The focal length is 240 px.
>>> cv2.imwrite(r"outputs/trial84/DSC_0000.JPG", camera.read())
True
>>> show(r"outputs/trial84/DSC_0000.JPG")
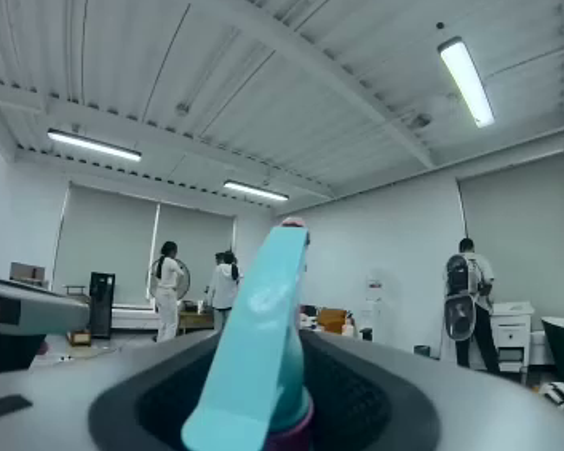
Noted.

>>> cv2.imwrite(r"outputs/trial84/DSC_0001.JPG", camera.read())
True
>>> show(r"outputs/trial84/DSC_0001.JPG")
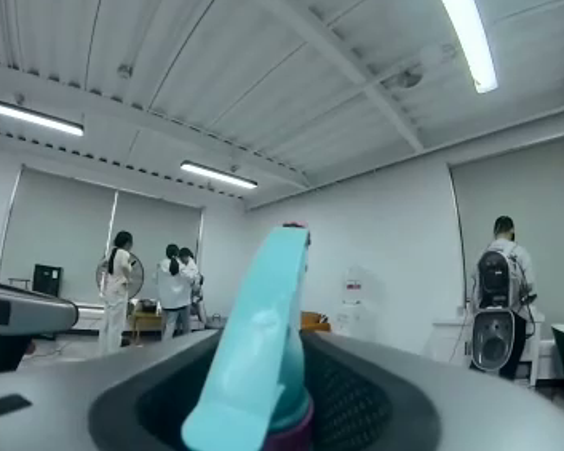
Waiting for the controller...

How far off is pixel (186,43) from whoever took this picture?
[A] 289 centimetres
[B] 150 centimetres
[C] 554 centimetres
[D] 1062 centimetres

[B]

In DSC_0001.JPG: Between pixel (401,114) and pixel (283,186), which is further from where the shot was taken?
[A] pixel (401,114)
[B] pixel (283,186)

[B]

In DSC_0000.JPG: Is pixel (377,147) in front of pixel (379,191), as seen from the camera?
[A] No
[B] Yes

[B]

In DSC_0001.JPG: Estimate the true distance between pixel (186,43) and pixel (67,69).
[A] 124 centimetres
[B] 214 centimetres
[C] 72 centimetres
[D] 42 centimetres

[A]

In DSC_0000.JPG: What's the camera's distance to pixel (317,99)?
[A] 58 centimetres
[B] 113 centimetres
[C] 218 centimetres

[C]

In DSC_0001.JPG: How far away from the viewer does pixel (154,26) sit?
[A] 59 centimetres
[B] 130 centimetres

[B]

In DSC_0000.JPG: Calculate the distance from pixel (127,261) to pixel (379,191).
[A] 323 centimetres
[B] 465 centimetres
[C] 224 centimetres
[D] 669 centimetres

[B]

